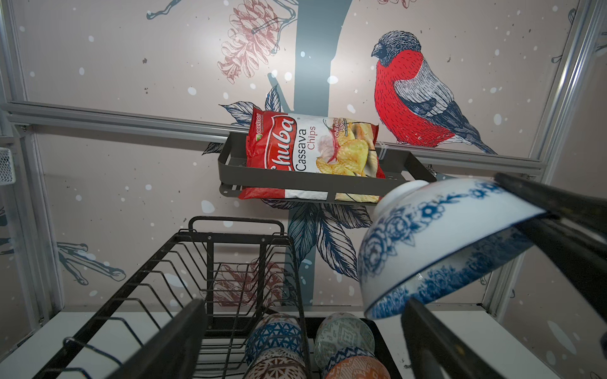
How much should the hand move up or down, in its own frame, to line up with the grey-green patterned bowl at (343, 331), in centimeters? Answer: It's 33 cm down.
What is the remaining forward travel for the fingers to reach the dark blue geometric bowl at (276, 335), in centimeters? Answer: About 16 cm, forward only.
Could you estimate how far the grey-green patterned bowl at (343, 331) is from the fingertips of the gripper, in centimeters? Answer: roughly 38 cm
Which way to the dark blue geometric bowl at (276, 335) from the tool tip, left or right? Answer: Left for the dark blue geometric bowl at (276, 335).
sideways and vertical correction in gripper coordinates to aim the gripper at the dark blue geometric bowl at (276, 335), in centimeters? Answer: Shift 4 cm left and 29 cm down.
